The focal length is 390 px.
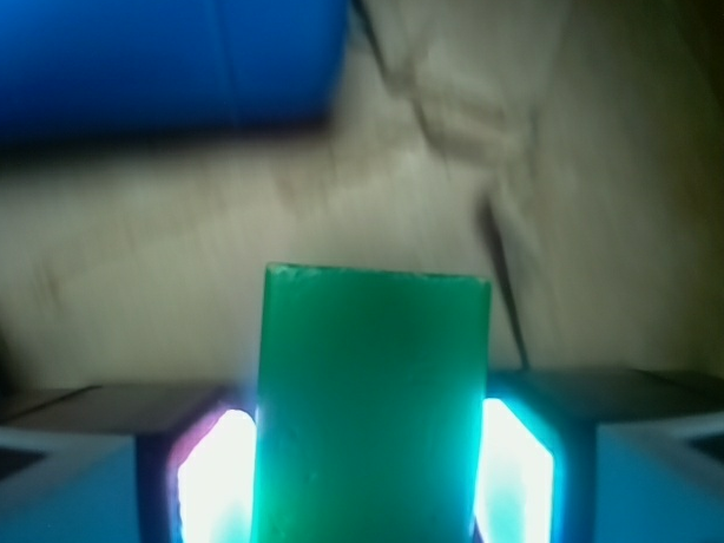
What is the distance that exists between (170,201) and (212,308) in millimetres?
21

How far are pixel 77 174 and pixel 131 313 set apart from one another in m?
0.028

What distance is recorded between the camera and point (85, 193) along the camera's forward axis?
67 millimetres

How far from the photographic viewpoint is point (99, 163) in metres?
0.067

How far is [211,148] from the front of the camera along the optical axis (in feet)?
0.228

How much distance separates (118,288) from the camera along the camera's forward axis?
6.9cm

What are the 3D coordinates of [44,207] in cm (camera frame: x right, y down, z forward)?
(-5.9, -1.2, 6.7)

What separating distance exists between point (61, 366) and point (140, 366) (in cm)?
1.6

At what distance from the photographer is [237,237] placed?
7.0cm

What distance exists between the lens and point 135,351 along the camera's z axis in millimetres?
69

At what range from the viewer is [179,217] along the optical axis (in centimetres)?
6.9

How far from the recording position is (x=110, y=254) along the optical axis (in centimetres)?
6.8

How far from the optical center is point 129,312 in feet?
0.226

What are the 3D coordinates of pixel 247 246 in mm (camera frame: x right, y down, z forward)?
(-21, -5, 70)

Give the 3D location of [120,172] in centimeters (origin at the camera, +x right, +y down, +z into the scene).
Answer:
(-4.4, -1.8, 6.8)

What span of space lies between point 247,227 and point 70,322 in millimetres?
38
